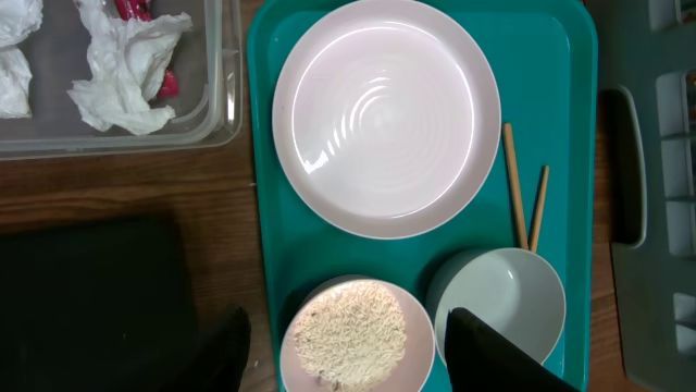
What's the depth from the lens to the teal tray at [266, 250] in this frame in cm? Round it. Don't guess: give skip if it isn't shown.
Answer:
28
